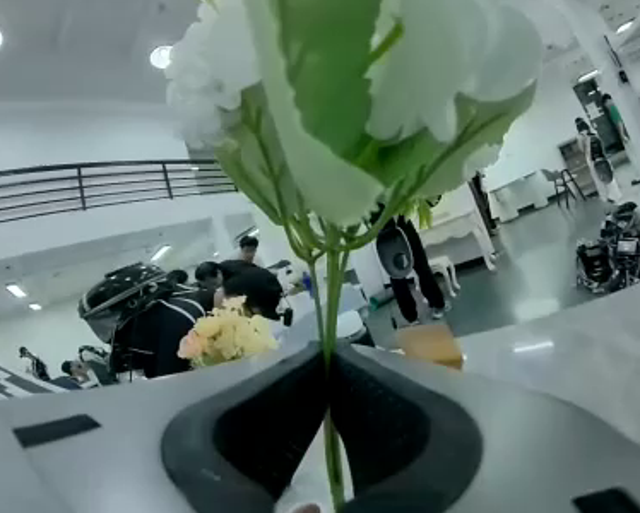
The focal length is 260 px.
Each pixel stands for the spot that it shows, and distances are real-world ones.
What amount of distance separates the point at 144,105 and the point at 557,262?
6.945 metres

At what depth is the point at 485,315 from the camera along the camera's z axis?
1.960 m

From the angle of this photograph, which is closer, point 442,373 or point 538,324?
point 442,373

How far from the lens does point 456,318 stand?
2165mm

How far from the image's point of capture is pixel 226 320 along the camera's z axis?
35.2 cm

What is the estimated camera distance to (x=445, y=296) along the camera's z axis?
8.361ft

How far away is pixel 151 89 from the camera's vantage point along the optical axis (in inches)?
151.53

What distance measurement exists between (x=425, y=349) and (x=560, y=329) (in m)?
0.269

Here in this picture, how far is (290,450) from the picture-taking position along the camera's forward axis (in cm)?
8.6

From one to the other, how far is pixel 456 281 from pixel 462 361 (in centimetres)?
249.4

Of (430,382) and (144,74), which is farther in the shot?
(144,74)

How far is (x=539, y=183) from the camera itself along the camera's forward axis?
11.451 ft

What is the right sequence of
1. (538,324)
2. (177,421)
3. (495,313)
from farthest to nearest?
1. (495,313)
2. (538,324)
3. (177,421)

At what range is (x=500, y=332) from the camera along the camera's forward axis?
48.3cm

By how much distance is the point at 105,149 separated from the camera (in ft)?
11.337

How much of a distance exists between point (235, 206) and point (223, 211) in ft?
0.976

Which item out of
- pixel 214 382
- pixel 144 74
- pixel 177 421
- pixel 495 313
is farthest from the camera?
pixel 144 74

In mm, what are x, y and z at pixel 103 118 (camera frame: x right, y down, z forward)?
(-3888, -2290, 3426)

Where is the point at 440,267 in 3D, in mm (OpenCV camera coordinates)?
(1229, 135, 2511)

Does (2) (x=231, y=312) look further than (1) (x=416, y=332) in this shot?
No

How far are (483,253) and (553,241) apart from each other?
2.980ft

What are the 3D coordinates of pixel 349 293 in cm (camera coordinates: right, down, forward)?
(19.6, 24.5, 170.7)

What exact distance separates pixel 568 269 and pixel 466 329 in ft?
3.762
